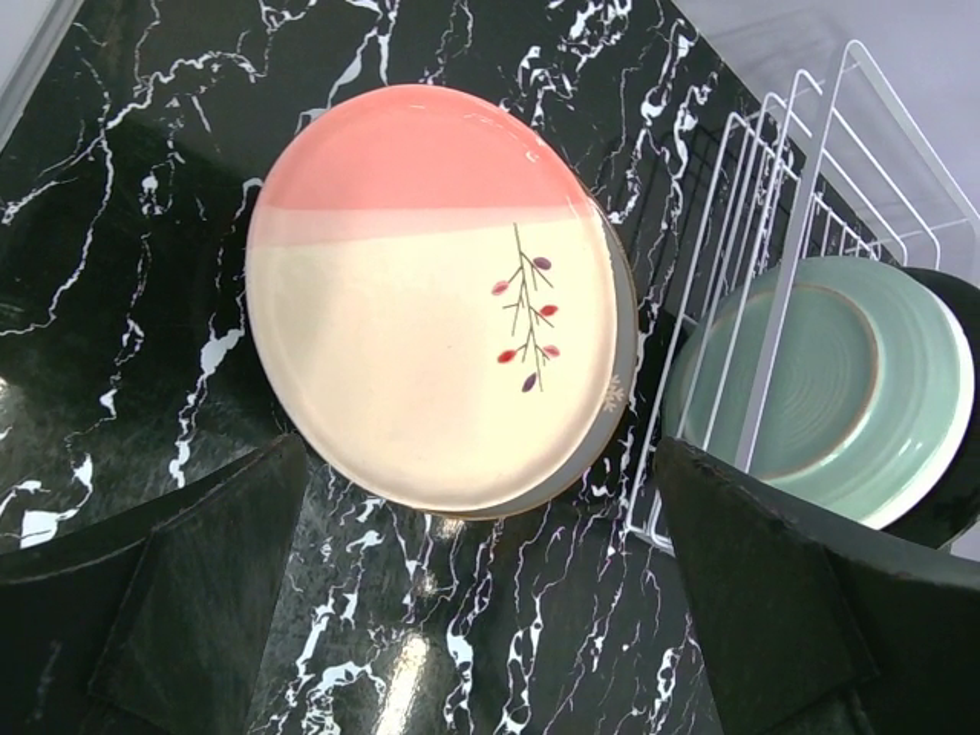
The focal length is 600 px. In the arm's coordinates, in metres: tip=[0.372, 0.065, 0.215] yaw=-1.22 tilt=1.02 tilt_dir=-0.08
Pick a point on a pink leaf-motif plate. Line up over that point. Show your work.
Pink leaf-motif plate: pixel (431, 279)
Spot straight below the gripper: (318, 422)
Error right in the picture ≈ 0.056 m
Error up in the picture ≈ 0.068 m
Picture right, in the arm's axes = (cos(yaw), sin(yaw)) = (cos(-1.22), sin(-1.22)) = (0.344, -0.939)
Picture up, in the arm's axes = (-sin(yaw), cos(yaw)) = (0.939, 0.344)
Move = error right · picture right + error up · picture up = 0.056 · (0.344, -0.939) + 0.068 · (0.939, 0.344) = (0.083, -0.029) m
Target = tip + move = (0.372, 0.065) + (0.083, -0.029) = (0.455, 0.036) m
Distance to move = √(0.083² + (-0.029)²) = 0.088 m
Lined up already (within 0.02 m)? 0.088 ≥ 0.02, so no
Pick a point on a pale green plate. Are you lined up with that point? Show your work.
Pale green plate: pixel (868, 405)
Spot straight below the gripper: (318, 422)
Error right in the picture ≈ 0.276 m
Error up in the picture ≈ 0.007 m
Picture right, in the arm's axes = (cos(yaw), sin(yaw)) = (cos(-1.22), sin(-1.22)) = (0.344, -0.939)
Picture up, in the arm's axes = (-sin(yaw), cos(yaw)) = (0.939, 0.344)
Move = error right · picture right + error up · picture up = 0.276 · (0.344, -0.939) + 0.007 · (0.939, 0.344) = (0.102, -0.257) m
Target = tip + move = (0.372, 0.065) + (0.102, -0.257) = (0.474, -0.192) m
Distance to move = √(0.102² + (-0.257)²) = 0.277 m
Lined up (within 0.02 m)? 0.277 ≥ 0.02, so no
